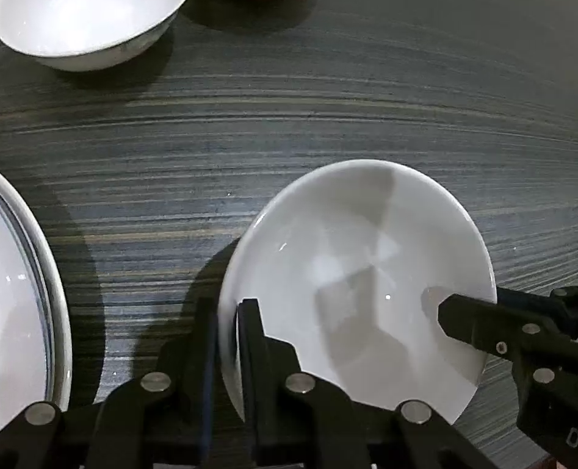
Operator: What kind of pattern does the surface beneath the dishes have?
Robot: It has fine streaks running across it, like dark wood grain.
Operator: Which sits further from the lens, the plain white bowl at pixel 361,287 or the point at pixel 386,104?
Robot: point at pixel 386,104
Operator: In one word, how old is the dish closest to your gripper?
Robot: I can't tell its age from a photo.
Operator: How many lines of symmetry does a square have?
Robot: A square has four lines of symmetry.
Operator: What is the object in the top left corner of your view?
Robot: A white bowl, partly visible
